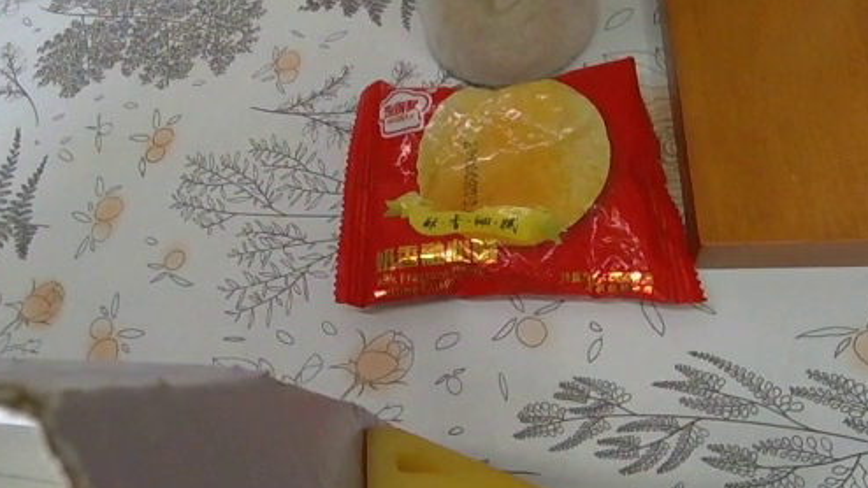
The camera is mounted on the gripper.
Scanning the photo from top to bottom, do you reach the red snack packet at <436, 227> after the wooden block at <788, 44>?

yes

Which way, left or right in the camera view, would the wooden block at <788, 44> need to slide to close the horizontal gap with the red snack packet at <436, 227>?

left

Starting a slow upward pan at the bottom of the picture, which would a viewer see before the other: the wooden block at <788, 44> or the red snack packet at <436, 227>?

the red snack packet

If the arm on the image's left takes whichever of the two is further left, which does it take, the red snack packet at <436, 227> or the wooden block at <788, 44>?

the red snack packet

